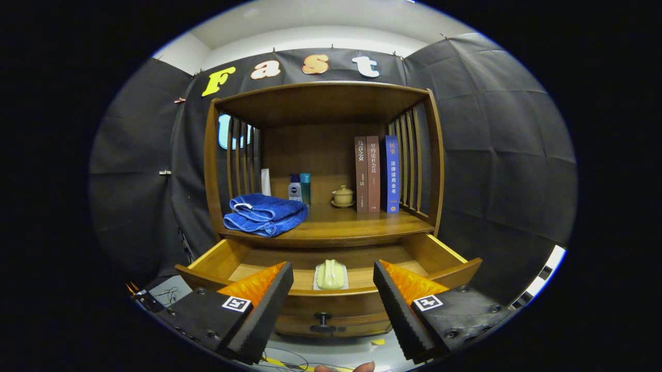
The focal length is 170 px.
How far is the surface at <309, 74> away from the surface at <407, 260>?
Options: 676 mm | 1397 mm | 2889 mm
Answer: 1397 mm
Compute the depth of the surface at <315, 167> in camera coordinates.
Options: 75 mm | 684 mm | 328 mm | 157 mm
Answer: 684 mm
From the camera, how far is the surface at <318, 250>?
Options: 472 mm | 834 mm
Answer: 472 mm
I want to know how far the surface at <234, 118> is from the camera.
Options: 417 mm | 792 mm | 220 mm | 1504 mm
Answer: 417 mm
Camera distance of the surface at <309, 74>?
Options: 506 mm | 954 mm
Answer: 954 mm
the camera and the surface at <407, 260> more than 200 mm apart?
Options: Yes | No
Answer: Yes
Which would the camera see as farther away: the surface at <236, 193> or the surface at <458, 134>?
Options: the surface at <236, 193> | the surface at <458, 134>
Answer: the surface at <458, 134>
